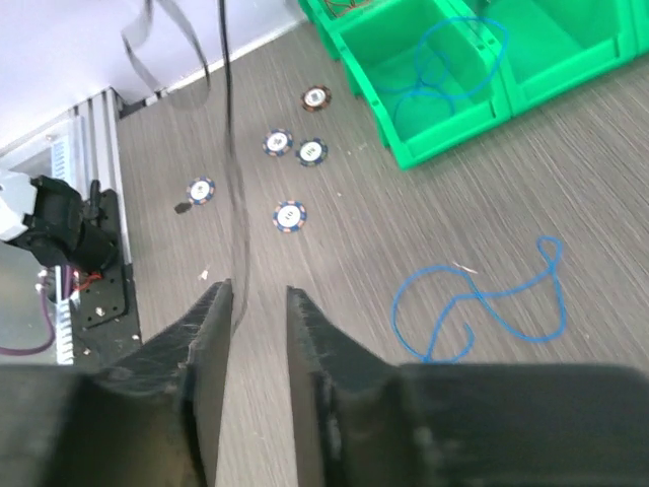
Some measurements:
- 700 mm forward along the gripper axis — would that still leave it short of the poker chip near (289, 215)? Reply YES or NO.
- NO
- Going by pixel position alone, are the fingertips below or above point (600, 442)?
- In the 2D image, the fingertips are above point (600, 442).
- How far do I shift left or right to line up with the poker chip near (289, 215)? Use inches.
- The lateral offset of the poker chip near (289, 215) from the gripper fingertips is 1.2 in to the right.
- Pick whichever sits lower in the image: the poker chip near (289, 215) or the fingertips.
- In the image, the fingertips appear lower than the poker chip near (289, 215).
